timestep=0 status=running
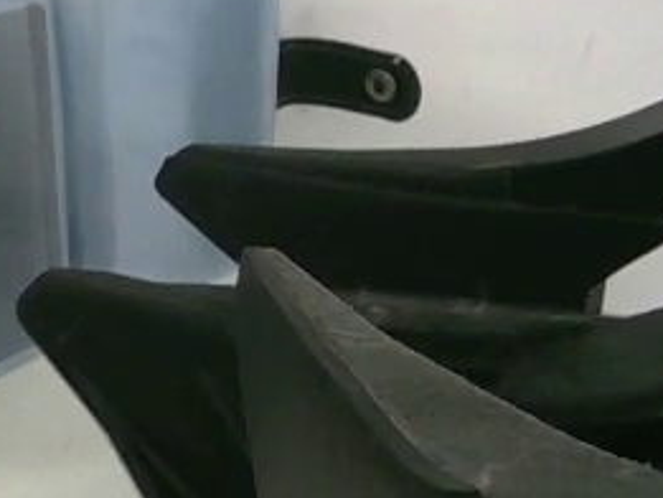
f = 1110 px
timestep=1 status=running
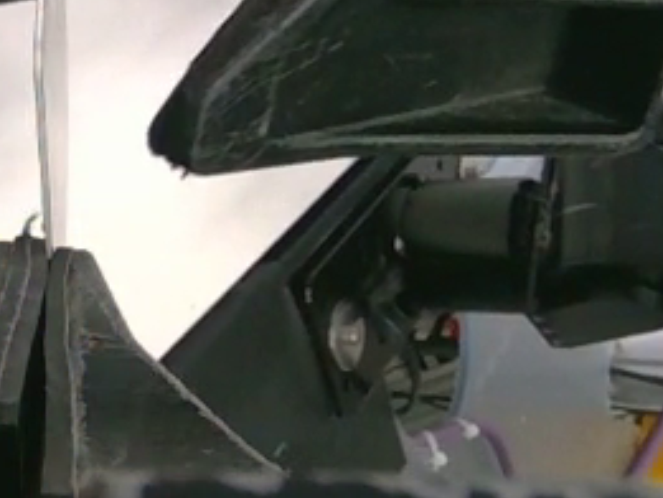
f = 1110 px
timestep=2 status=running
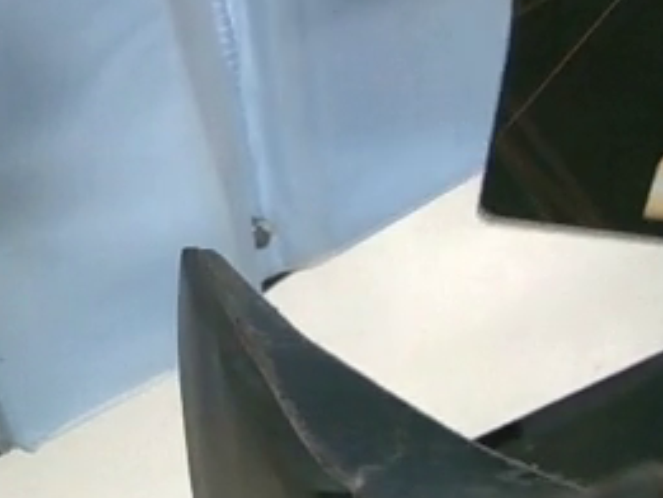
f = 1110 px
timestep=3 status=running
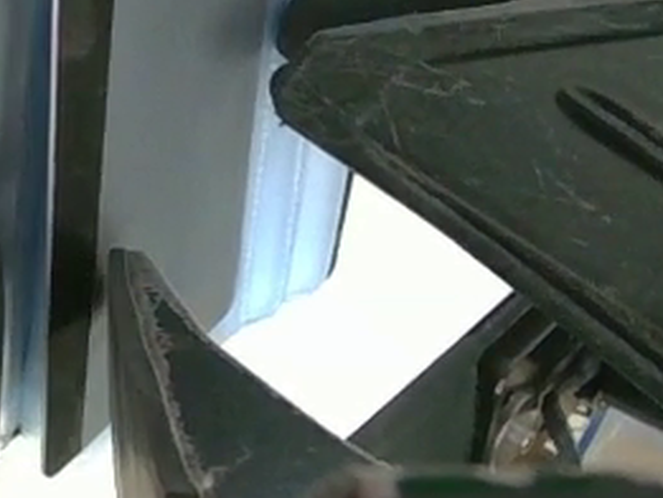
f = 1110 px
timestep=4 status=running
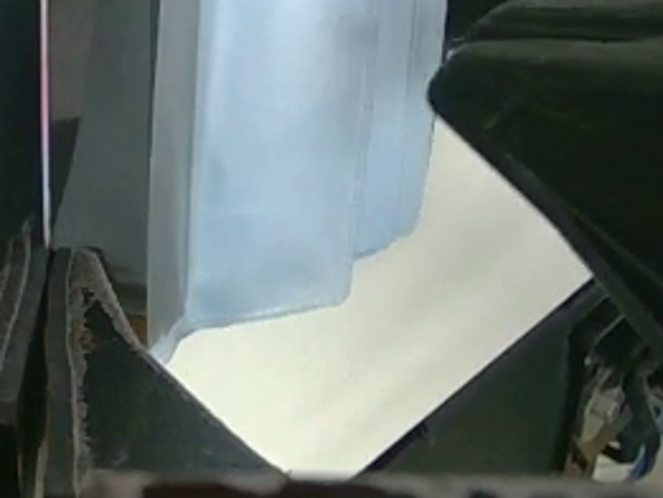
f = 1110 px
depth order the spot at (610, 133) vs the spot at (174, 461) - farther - The spot at (610, 133)
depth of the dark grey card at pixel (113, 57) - 16.5cm
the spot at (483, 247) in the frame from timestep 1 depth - 50.5cm
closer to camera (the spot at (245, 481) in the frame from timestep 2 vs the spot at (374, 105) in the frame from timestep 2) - The spot at (245, 481) in the frame from timestep 2
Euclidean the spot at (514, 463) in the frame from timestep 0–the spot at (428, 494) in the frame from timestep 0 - 1.1cm
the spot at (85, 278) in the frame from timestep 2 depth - 20.3cm
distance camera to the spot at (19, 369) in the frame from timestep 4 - 9.9cm
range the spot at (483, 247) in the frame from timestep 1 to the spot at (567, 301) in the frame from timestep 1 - 4.5cm
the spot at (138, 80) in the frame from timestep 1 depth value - 37.9cm
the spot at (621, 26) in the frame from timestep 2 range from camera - 14.9cm
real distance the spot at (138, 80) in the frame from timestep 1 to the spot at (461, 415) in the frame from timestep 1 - 30.2cm
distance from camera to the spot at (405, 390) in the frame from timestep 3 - 30.7cm
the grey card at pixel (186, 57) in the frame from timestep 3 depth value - 15.6cm
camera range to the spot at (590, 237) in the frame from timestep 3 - 15.2cm
